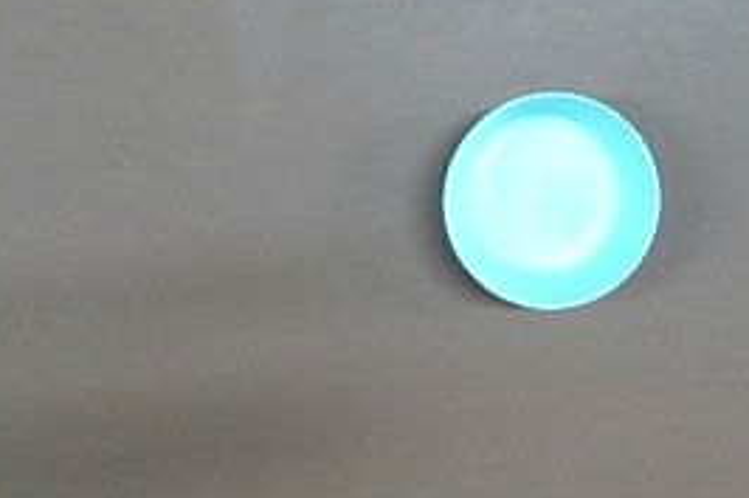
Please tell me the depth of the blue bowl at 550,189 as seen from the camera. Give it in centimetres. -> 64
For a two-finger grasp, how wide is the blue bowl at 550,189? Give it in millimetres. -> 123
